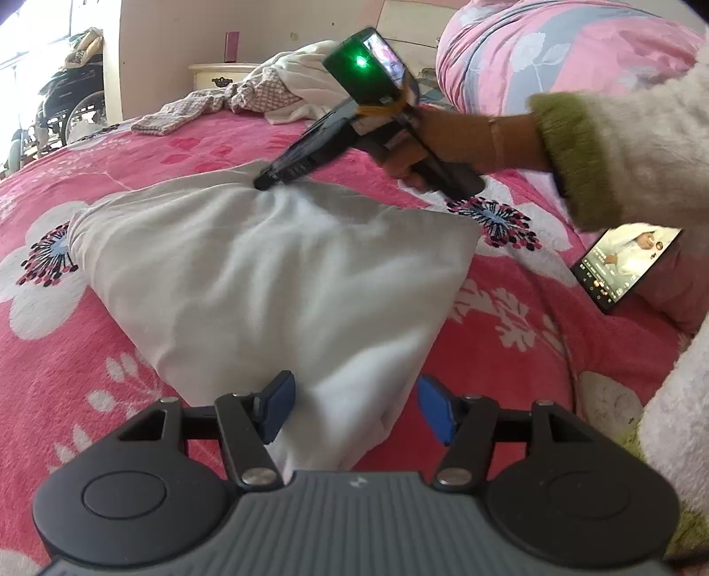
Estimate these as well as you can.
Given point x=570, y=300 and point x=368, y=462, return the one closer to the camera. Point x=368, y=462.
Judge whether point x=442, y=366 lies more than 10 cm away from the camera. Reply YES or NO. YES.
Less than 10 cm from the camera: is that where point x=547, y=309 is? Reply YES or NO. NO.
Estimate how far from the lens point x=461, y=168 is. Approx. 25.5 cm.
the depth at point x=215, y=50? Approx. 128.8 cm.
